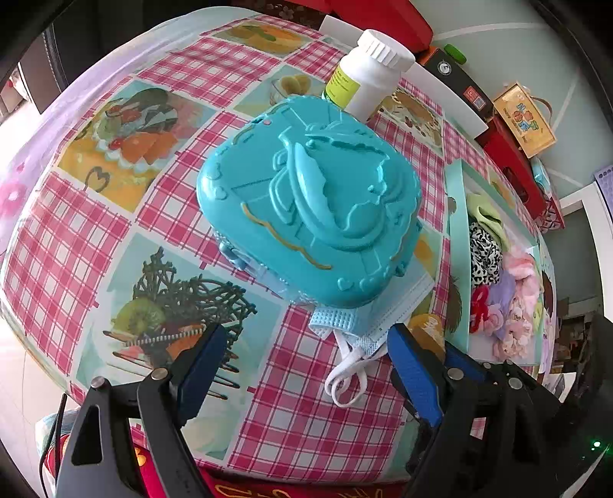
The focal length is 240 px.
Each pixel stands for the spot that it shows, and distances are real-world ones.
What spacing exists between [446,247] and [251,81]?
261 mm

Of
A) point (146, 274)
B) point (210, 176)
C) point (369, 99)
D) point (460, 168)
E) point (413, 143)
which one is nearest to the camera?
point (210, 176)

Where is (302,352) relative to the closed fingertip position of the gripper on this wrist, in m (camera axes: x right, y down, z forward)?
(-0.002, 0.022, 0.012)

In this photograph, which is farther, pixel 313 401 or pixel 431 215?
pixel 431 215

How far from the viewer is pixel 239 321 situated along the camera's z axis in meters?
0.14

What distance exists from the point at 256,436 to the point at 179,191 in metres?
0.17

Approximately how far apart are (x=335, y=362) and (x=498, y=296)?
8.56 inches

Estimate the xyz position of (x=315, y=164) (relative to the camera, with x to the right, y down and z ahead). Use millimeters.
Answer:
(3, -32, 72)

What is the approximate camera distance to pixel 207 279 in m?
0.14

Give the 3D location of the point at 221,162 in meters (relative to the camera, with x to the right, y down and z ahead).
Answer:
(-0.027, -0.033, 0.068)

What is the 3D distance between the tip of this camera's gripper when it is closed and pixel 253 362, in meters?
0.04

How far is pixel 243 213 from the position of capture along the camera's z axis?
67 mm

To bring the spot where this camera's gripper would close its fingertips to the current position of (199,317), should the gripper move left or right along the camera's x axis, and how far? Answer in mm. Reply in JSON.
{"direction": "left", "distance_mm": 64}

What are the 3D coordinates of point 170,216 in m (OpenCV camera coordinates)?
(-0.089, -0.031, 0.135)

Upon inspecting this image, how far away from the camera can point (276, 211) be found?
2.72 inches

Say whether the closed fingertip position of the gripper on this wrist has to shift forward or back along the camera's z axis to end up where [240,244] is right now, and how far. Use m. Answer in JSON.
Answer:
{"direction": "back", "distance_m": 0.057}

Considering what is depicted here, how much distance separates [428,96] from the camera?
29.6cm

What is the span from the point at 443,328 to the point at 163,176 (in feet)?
0.86

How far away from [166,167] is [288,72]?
0.594 feet

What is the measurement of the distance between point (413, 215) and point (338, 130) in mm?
46

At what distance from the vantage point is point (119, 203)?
0.399 feet

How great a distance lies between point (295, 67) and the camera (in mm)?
207

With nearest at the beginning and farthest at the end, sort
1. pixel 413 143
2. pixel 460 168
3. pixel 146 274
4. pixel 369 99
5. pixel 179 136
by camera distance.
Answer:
pixel 146 274, pixel 179 136, pixel 369 99, pixel 460 168, pixel 413 143

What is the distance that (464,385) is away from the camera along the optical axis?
6.2 centimetres

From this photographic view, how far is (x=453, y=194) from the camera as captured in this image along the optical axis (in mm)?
218

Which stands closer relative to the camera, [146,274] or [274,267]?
[274,267]

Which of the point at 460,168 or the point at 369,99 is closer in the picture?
the point at 369,99
